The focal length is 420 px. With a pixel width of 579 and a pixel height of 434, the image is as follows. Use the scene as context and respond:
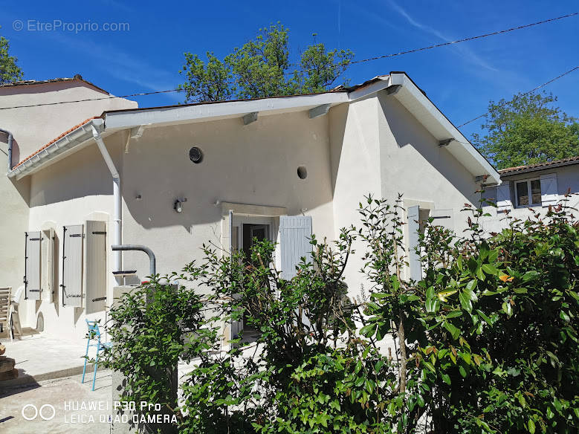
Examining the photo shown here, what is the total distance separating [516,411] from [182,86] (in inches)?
932

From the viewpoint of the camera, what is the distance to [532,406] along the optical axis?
2076 mm

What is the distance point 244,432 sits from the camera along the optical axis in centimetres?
266

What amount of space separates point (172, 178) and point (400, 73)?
16.1 feet

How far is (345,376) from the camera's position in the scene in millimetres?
2361

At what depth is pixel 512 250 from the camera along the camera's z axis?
90.3 inches

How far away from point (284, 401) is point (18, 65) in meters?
25.6

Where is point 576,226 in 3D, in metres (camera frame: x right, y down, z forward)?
(1.54, 0.05, 2.24)

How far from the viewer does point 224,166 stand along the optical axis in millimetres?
7203

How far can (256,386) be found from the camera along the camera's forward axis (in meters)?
2.81

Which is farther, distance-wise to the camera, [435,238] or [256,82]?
[256,82]

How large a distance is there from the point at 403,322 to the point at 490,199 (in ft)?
3.70

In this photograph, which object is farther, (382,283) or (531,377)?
(382,283)

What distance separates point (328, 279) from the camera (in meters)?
2.80

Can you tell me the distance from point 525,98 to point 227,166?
3505 centimetres

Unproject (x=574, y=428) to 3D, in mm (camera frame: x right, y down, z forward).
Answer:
(1423, 1057, 2088)

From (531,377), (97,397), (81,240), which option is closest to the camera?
(531,377)

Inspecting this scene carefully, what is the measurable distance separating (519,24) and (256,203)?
6594mm

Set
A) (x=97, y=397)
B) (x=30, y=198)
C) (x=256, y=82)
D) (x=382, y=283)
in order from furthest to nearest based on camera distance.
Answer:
(x=256, y=82), (x=30, y=198), (x=97, y=397), (x=382, y=283)

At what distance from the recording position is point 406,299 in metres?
2.10

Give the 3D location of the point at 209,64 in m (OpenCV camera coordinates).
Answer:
(-4.37, -8.32, 22.75)

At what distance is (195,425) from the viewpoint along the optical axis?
8.54ft

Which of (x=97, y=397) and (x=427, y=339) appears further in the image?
(x=97, y=397)
